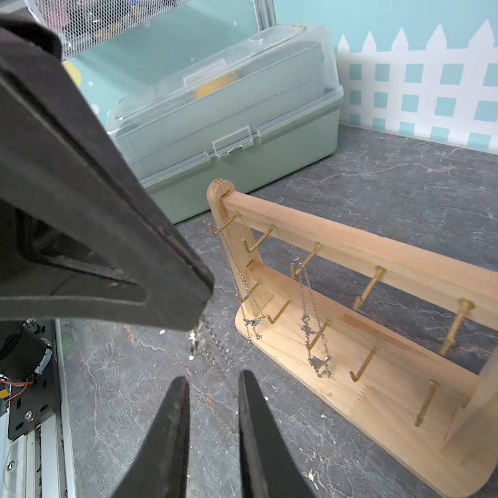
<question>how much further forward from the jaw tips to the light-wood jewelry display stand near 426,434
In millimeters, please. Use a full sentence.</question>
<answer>In the gripper's forward direction, the gap from the tips to the light-wood jewelry display stand near 426,434 measures 80 mm.</answer>
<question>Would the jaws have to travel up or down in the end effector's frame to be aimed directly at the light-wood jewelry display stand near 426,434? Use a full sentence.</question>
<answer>In the gripper's frame, the vertical direction toward the light-wood jewelry display stand near 426,434 is down.</answer>
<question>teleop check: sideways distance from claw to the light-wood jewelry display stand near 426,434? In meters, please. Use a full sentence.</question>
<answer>With respect to the gripper tips, the lateral displacement of the light-wood jewelry display stand near 426,434 is 0.179 m to the right.</answer>
